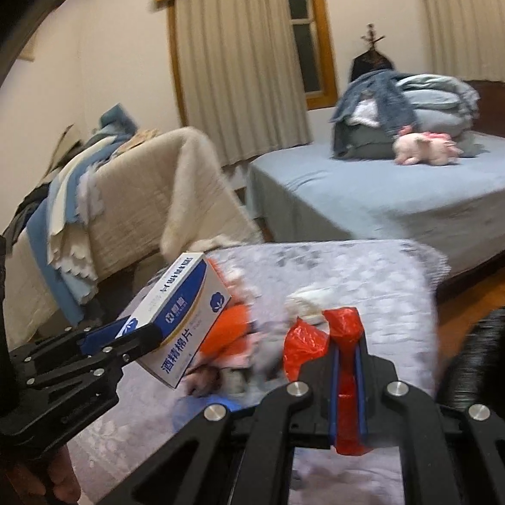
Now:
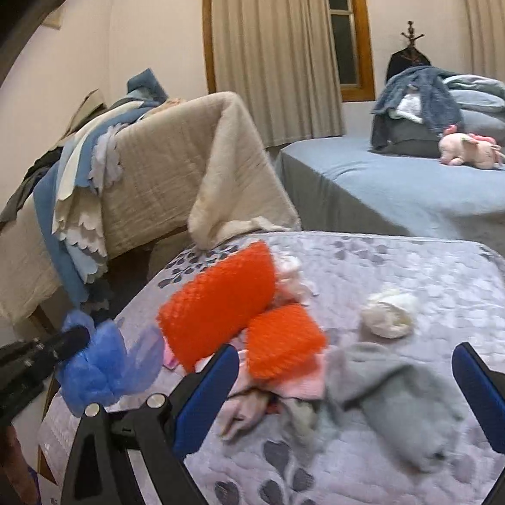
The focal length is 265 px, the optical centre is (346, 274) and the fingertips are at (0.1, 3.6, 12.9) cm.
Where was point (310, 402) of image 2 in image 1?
[240, 372]
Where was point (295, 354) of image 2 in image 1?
[230, 340]
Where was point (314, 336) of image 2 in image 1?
[245, 326]
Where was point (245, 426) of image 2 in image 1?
[200, 393]
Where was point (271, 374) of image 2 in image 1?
[214, 355]
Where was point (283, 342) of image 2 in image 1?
[220, 330]
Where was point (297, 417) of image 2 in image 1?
[230, 382]
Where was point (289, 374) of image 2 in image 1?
[227, 354]
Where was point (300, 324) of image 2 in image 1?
[234, 318]
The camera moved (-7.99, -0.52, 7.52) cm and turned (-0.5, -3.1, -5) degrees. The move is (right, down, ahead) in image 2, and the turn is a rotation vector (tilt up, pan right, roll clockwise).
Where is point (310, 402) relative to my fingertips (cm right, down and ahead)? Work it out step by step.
In image 1: (240, 372)
Lens distortion: too large to triangulate
Estimated depth ≈ 18.0 cm
Right of the camera ≈ -2.7 cm
Down from the camera ≈ 9.6 cm
Offset = (right, down, depth) − fingertips = (-2.7, 9.6, 18.0) − (0.1, 3.6, 12.9) = (-2.8, 6.0, 5.1) cm
Is that point where the fingertips would close? no
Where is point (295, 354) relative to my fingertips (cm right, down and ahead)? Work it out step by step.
In image 1: (230, 340)
Lens distortion: too large to triangulate
Estimated depth ≈ 18.1 cm
Right of the camera ≈ -3.6 cm
Down from the camera ≈ 5.7 cm
Offset = (right, down, depth) − fingertips = (-3.6, 5.7, 18.1) − (0.1, 3.6, 12.9) = (-3.7, 2.1, 5.2) cm
Is that point where the fingertips would close? no
